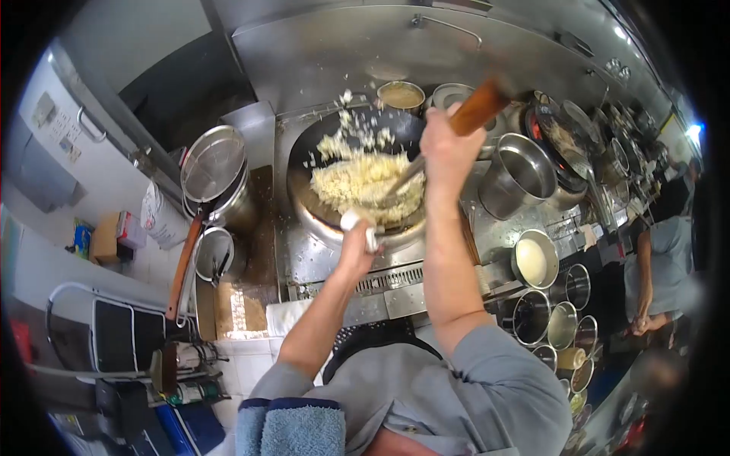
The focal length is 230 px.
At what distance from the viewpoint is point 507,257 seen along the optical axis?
65.0 cm

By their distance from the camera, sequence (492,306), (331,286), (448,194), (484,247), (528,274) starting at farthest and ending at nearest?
(484,247) → (492,306) → (528,274) → (331,286) → (448,194)

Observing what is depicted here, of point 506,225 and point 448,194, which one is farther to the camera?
point 506,225

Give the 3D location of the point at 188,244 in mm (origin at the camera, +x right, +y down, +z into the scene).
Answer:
(-394, 34, 454)

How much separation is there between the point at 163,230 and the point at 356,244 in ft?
5.19

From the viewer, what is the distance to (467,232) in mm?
647

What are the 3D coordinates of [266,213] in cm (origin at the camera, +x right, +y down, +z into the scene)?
(-28.3, -5.5, 71.3)

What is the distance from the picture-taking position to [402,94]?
857 millimetres

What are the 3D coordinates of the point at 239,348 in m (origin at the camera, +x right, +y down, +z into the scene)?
(-0.713, 0.731, 1.185)

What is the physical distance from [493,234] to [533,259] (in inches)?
6.59

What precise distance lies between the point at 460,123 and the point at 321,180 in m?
0.43

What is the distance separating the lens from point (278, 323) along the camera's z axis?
23.03 inches

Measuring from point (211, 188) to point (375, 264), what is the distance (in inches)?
21.19

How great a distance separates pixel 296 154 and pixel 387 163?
253mm

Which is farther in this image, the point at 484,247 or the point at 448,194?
the point at 484,247

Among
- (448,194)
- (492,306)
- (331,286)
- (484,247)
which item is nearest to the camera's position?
(448,194)

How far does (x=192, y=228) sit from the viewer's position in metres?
0.48

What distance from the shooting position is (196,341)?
1.15 m

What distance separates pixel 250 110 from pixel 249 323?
2.825 ft

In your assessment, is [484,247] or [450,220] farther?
[484,247]

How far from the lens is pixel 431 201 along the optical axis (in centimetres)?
27.3

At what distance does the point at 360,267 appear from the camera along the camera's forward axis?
0.43 metres

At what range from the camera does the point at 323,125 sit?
667 mm
